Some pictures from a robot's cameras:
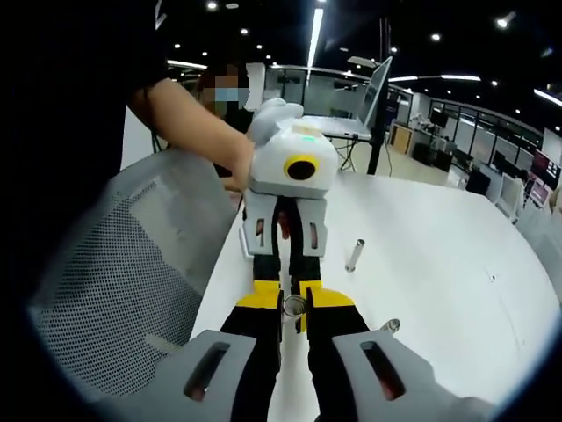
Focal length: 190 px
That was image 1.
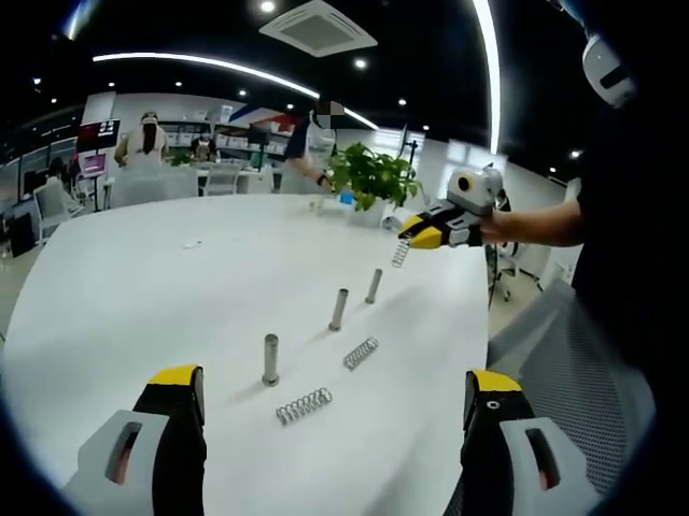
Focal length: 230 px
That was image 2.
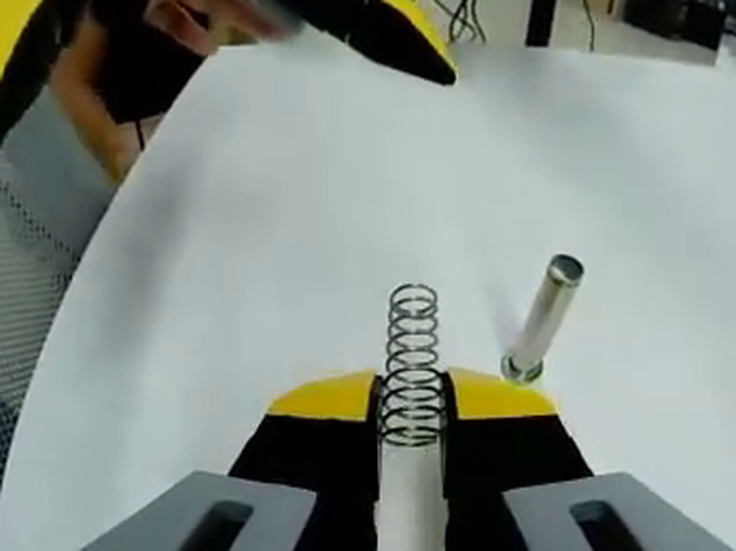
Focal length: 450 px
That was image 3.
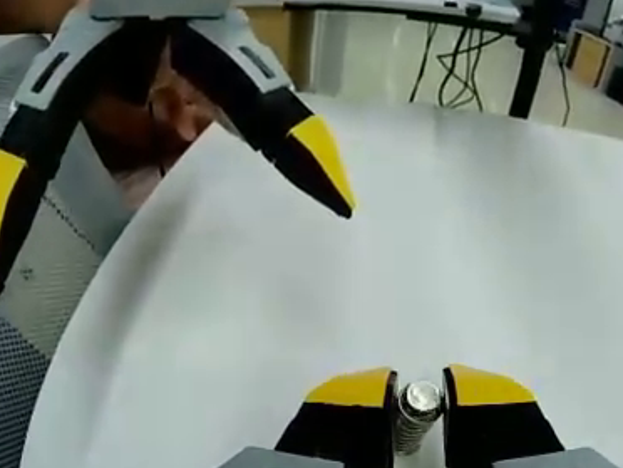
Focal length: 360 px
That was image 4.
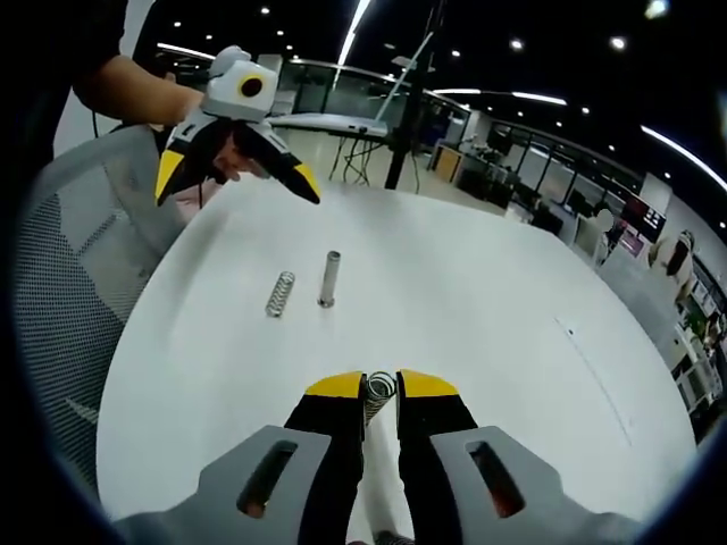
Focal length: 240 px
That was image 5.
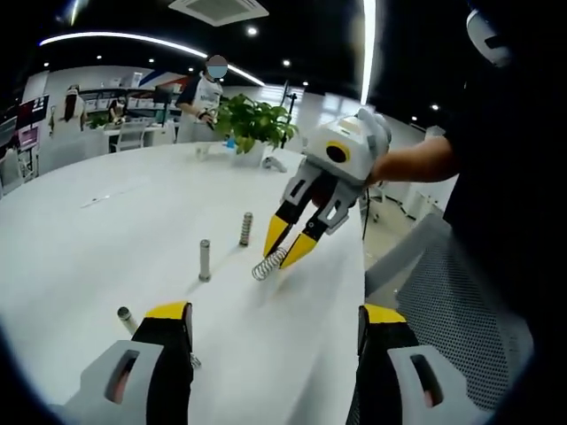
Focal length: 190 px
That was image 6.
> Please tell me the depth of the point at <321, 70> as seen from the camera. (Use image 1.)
4.47 meters
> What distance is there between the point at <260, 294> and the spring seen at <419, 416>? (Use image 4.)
0.13 meters
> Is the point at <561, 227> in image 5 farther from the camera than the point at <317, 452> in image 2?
yes
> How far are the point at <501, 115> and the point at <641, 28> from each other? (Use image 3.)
5.12 meters
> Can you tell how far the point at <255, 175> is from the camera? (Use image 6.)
0.70 meters
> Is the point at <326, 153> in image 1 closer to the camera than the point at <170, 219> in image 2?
yes
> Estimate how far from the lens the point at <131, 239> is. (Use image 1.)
0.16 meters
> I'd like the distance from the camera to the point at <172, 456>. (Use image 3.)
0.14 meters
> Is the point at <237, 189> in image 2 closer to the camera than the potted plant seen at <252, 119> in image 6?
no
